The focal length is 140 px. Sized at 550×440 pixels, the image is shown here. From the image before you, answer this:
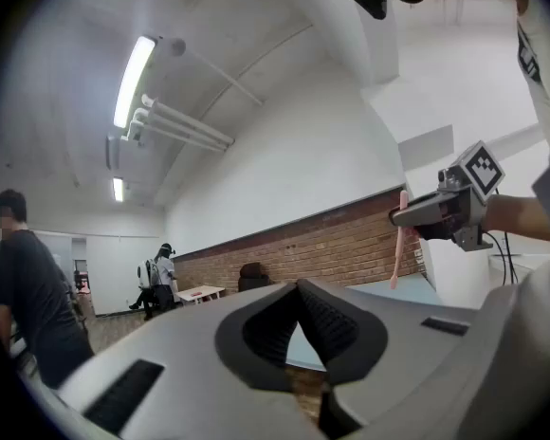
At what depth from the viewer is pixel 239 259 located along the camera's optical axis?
1.823 meters

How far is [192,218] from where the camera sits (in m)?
2.517

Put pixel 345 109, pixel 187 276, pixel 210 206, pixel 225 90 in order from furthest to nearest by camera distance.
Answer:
pixel 187 276
pixel 210 206
pixel 225 90
pixel 345 109

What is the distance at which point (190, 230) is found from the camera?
255.9cm

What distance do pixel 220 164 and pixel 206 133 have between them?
1.605ft

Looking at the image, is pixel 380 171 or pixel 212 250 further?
pixel 212 250

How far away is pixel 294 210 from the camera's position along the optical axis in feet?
3.977

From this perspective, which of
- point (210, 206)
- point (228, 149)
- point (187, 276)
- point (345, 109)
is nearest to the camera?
point (345, 109)

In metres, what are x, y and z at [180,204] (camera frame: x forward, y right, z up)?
(2.988, -2.158, 0.331)

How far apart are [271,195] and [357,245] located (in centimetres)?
87.8

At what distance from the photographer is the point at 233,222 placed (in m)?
1.716

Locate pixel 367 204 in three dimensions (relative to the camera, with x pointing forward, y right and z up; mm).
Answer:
(956, 704, 114)

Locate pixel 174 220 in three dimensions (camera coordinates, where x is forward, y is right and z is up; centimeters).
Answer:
(327.6, -255.2, -3.9)

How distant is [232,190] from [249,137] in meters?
0.687

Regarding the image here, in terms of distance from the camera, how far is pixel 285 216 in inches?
49.74

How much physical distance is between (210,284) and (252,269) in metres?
1.307

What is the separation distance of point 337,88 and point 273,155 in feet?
3.001

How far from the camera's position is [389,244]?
85.0 centimetres

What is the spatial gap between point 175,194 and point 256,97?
3067 millimetres

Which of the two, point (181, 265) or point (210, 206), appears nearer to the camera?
point (210, 206)

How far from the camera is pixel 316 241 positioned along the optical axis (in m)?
1.214

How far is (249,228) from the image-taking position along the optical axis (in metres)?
1.539

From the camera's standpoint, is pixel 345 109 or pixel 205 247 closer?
pixel 345 109
